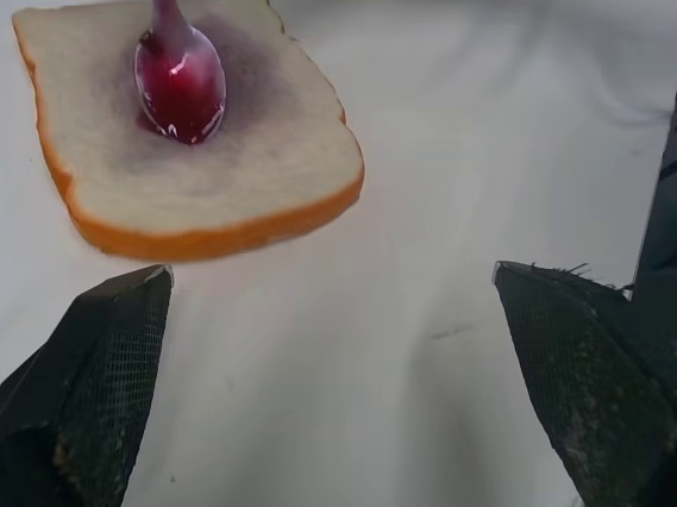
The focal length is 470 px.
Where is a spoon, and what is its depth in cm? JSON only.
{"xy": [179, 68], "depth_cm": 14.4}
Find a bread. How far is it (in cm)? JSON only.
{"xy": [279, 171], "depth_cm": 14.6}
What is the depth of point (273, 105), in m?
0.165
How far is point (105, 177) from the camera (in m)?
0.134
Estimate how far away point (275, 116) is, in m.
0.162
